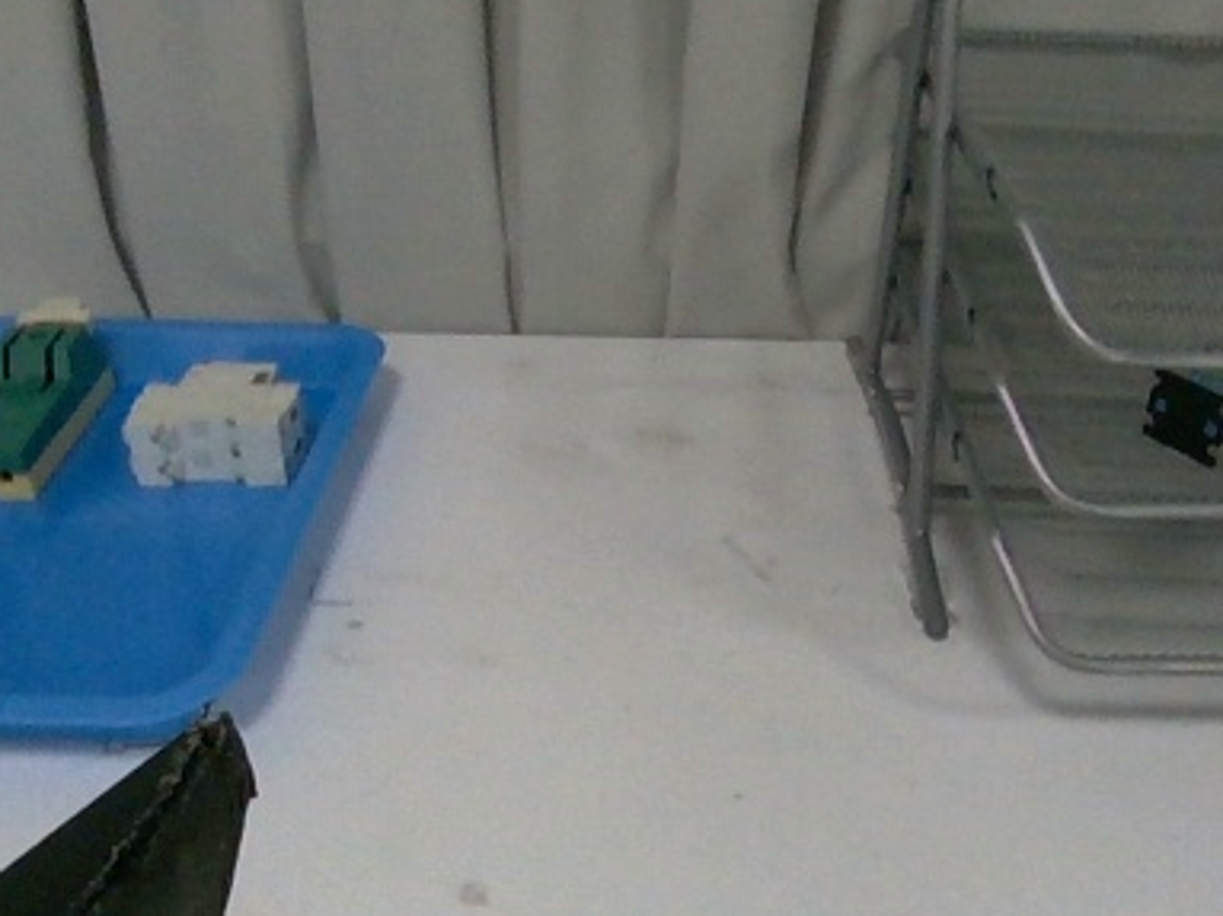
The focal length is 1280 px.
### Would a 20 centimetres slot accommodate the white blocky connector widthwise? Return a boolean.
true

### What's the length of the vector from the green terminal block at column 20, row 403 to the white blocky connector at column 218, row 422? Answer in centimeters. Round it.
roughly 11 centimetres

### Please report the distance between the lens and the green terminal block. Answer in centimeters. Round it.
roughly 64 centimetres

